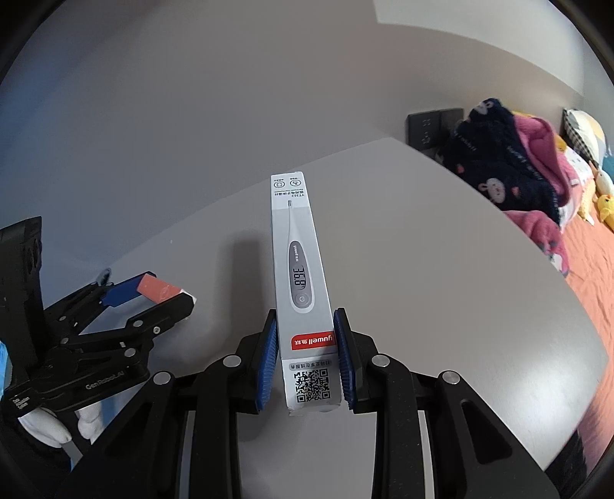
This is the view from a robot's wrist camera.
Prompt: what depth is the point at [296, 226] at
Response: 0.141 meters.

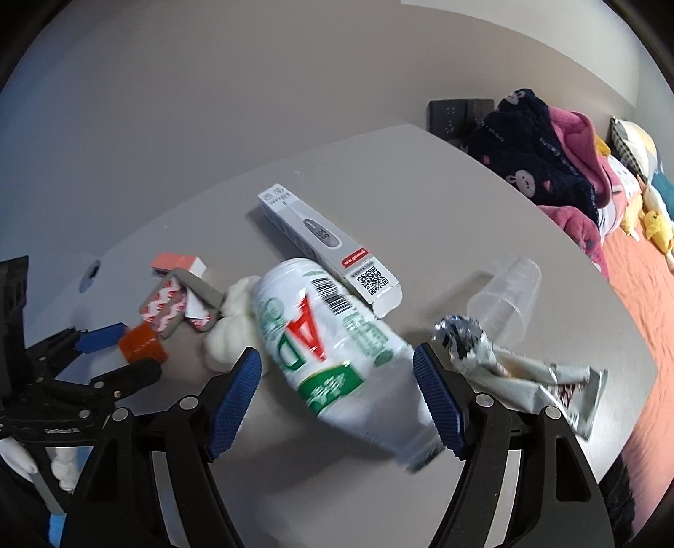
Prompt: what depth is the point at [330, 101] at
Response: 0.294 meters.

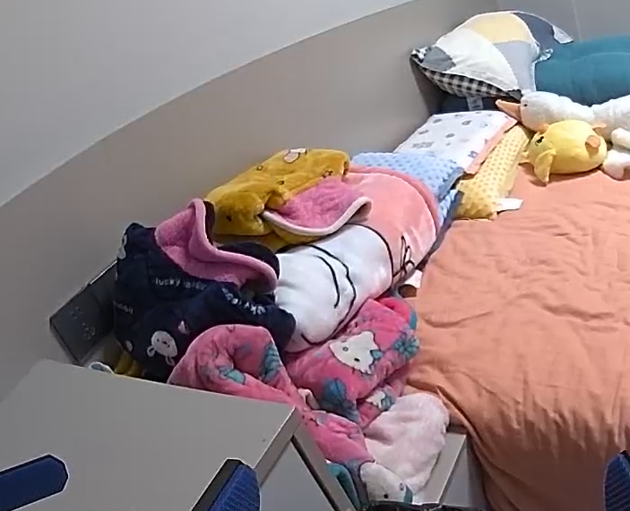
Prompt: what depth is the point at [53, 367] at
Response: 0.700 meters.

